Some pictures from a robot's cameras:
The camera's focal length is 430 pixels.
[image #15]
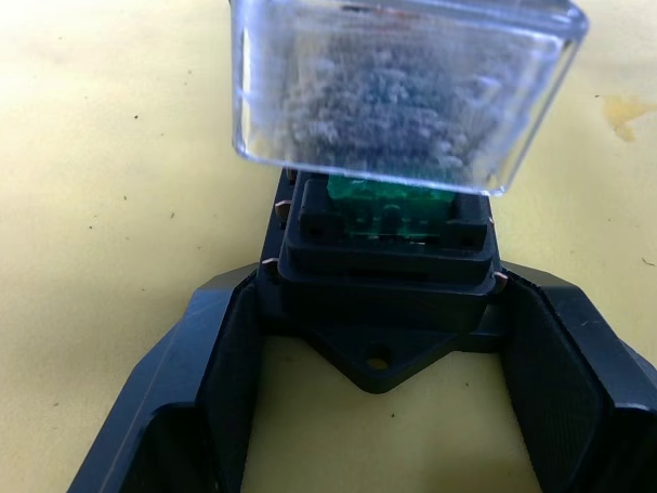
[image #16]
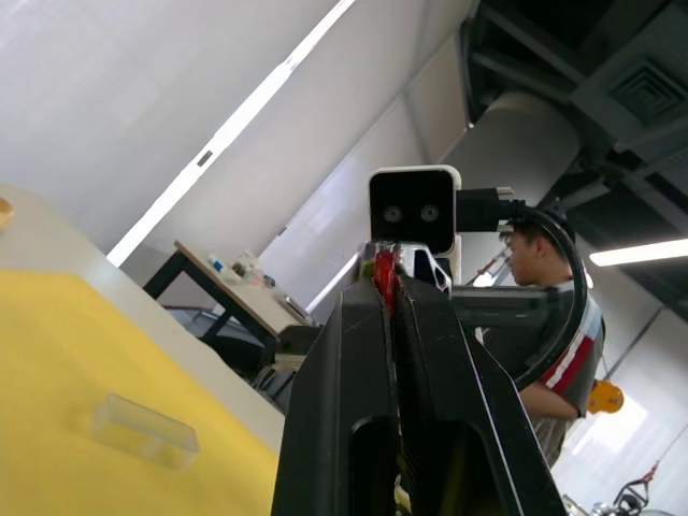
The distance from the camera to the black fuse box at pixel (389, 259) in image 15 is 75 millimeters.
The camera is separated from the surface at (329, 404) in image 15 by 88 millimeters.
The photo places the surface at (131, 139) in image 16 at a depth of 1159 millimeters.
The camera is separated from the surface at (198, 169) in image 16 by 1479 millimeters.
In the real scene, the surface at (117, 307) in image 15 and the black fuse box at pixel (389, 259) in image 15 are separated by 65 millimeters, point to point.
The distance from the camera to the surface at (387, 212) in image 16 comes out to 223 millimeters.
